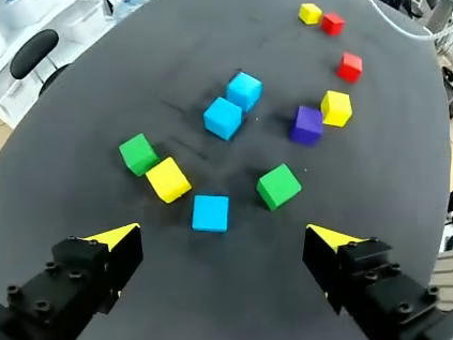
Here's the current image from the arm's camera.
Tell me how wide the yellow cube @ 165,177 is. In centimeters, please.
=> 3.0
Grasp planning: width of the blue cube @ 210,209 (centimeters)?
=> 3.1
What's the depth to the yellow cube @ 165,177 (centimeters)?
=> 20.8
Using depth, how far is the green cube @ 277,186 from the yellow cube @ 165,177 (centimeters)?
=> 10.5
